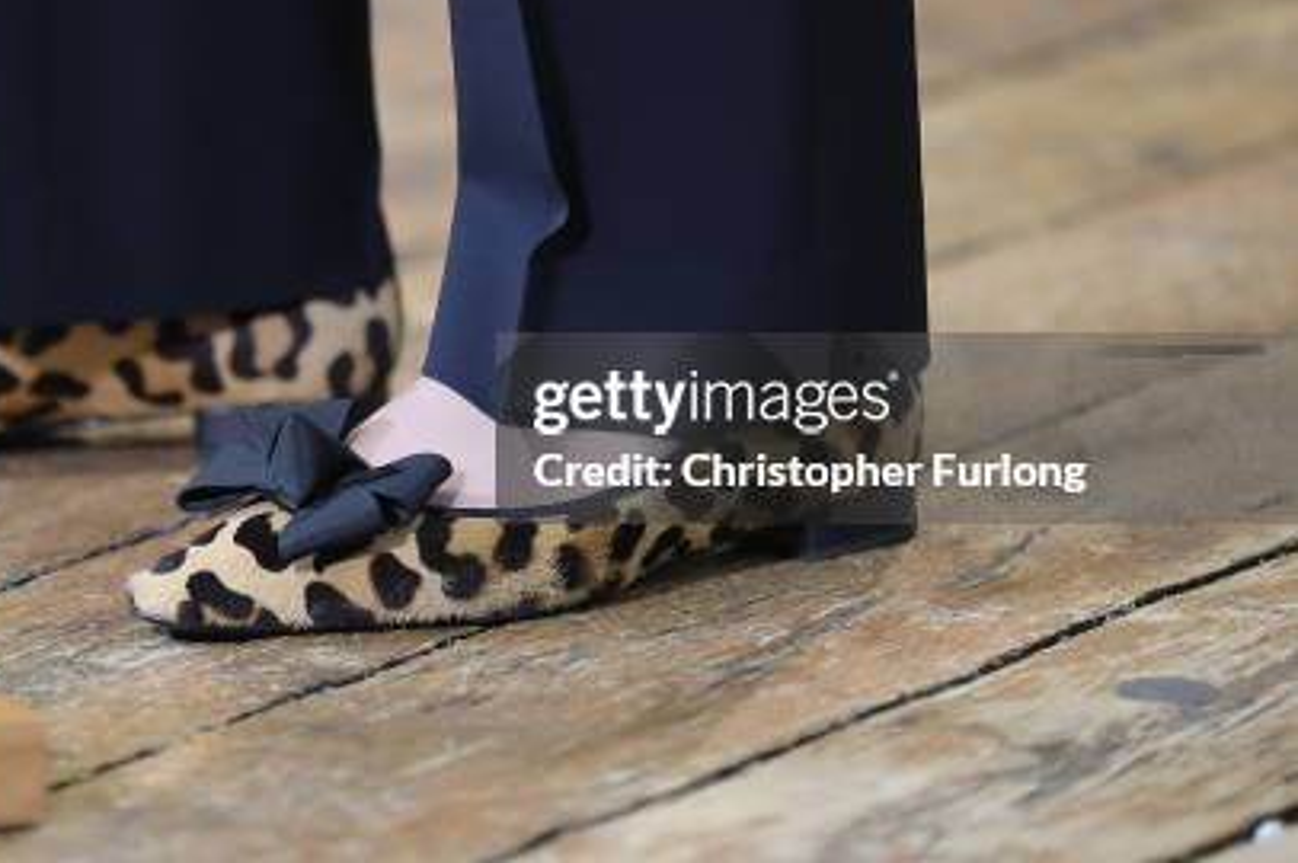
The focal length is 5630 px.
The depth of the shoe heel at pixel (858, 525) is 1.6 metres.
The estimated distance from the black bow on shoe at pixel (308, 477) to the spot at (893, 164) is 0.2 metres.
Going straight from the shoe heel at pixel (858, 525) to the spot at (864, 190) covers 0.1 metres.
The camera depth at the black bow on shoe at pixel (308, 477) is 1.5 metres.
From where the picture was taken, the spot at (864, 190) is about 1.5 metres away.
